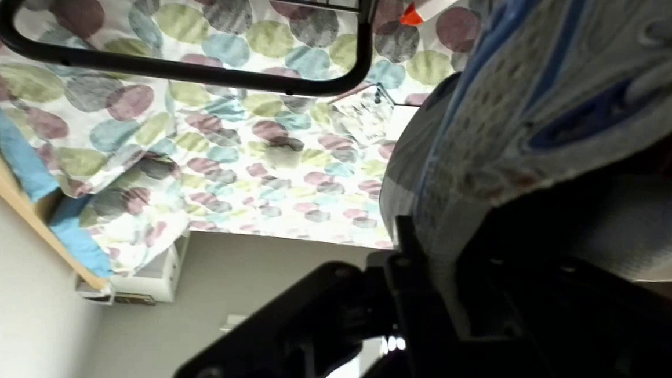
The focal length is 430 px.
Can you tell how far the spot at pixel 116,376 is from the camera?
a: 5.8 ft b: 22.0 ft c: 11.3 ft d: 3.0 ft
a
Between the spot at pixel 149,320 and the spot at pixel 43,143, which is nearer the lens?
a: the spot at pixel 43,143 b: the spot at pixel 149,320
a
Estimate the camera's range to the spot at pixel 152,338.
a: 6.1 ft b: 18.3 ft c: 8.8 ft d: 12.7 ft
a
I'd like the distance from the camera to the spot at pixel 228,302.
a: 4.3 ft b: 6.4 ft
b
How far from the camera would you say the spot at pixel 293,300 is?
a: 0.4 ft b: 1.4 ft c: 2.7 ft d: 0.7 ft
a
Guess how far the spot at pixel 265,285 is from the lens.
a: 4.2 ft b: 6.6 ft
b
